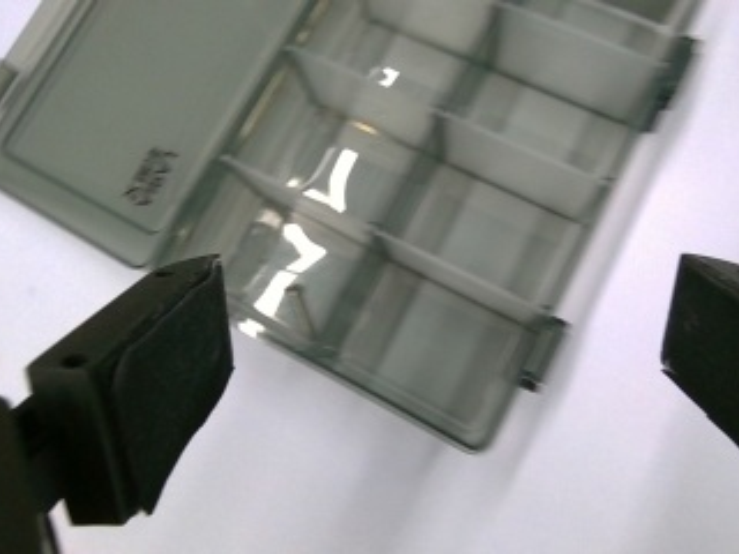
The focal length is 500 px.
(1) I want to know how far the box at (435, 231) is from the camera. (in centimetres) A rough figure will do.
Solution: 21 cm
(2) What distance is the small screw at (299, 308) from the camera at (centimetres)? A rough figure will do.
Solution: 21 cm
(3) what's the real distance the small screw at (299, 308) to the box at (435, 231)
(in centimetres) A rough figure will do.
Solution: 6 cm
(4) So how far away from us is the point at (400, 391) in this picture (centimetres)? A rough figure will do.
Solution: 20 cm
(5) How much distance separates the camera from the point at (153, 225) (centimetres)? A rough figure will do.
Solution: 21 cm
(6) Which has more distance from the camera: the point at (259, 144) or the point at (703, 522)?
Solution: The point at (259, 144)
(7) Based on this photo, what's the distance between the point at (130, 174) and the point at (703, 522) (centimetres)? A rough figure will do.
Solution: 26 cm
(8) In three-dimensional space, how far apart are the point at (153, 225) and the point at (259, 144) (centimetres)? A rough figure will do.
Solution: 6 cm
